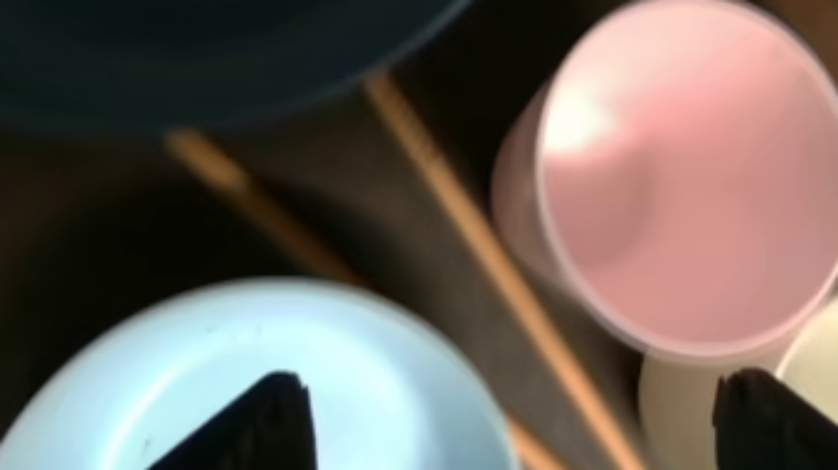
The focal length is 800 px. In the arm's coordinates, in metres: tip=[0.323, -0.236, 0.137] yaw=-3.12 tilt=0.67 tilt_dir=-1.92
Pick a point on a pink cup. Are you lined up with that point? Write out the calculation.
Pink cup: at (676, 173)
Spot straight below the gripper: (388, 333)
Offset right in the image ≈ 0.082 m
Offset up in the image ≈ 0.042 m
Image right, in the arm's axes = (cos(yaw), sin(yaw)) = (cos(-3.12), sin(-3.12)) = (-1.000, -0.022)
Image up, in the arm's axes = (-sin(yaw), cos(yaw)) = (0.022, -1.000)
Move = offset right × image right + offset up × image up = 0.082 × (-1.000, -0.022) + 0.042 × (0.022, -1.000) = (-0.081, -0.044) m
Target = tip + move = (0.323, -0.236) + (-0.081, -0.044) = (0.242, -0.280) m
Distance to move = √((-0.081)² + (-0.044)²) = 0.092 m
Lined up (within 0.02 m)? 0.092 ≥ 0.02, so no
